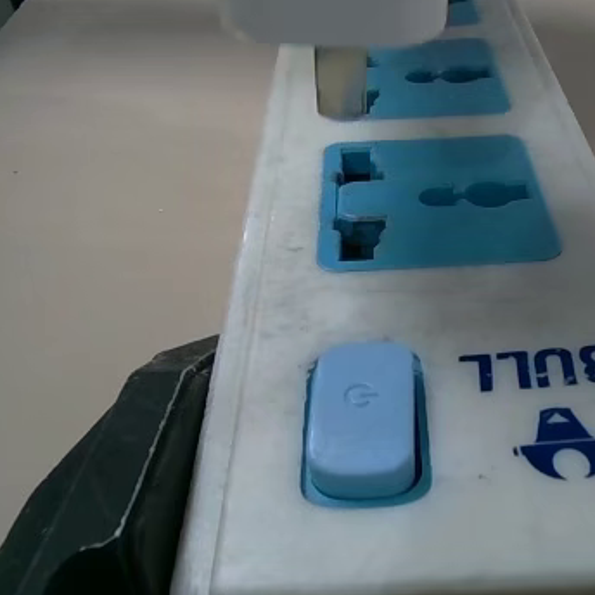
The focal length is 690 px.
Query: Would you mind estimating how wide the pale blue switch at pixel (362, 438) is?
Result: 0.010 meters
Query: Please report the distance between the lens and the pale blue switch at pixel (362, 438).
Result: 0.065 meters
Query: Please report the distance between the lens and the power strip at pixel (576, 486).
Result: 0.063 meters
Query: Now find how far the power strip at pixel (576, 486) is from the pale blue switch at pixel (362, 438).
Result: 0.020 meters
